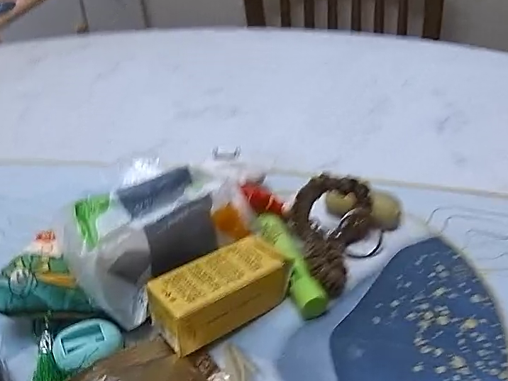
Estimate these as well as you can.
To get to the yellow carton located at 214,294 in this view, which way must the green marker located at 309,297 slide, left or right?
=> Left
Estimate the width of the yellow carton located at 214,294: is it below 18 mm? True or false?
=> False
